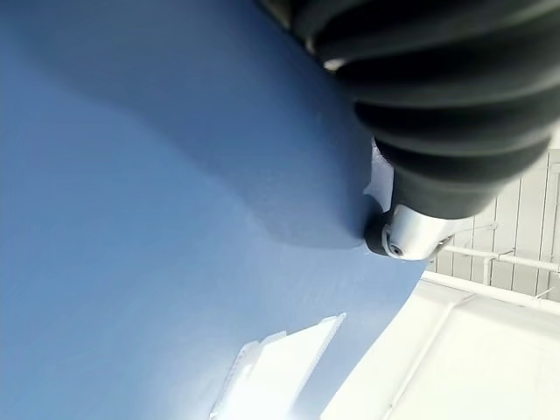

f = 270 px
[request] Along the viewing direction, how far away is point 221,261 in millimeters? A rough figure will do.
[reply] 79 mm
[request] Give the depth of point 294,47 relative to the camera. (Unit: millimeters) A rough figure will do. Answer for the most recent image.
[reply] 65 mm
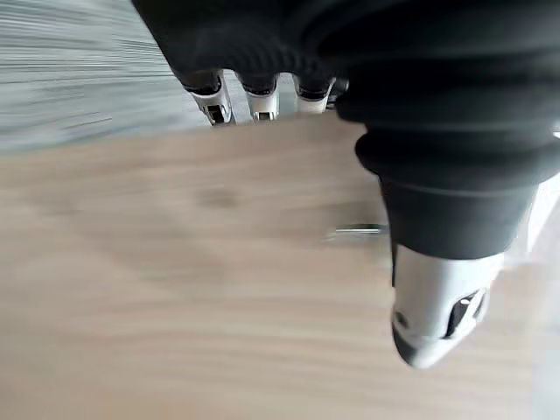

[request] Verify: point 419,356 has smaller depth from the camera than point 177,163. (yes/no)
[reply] Yes
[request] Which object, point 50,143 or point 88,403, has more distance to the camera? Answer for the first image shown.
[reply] Point 88,403
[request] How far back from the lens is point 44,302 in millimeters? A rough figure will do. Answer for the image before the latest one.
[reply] 58 mm
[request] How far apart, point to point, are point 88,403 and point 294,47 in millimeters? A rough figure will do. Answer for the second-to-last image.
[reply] 106 mm
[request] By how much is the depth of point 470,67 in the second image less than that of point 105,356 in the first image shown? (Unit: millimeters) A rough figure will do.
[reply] 27 mm
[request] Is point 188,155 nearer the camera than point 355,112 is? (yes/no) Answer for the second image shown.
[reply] No
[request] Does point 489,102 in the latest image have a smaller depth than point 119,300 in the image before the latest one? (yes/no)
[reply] Yes
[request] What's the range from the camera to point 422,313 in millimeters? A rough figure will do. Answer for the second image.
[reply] 78 mm
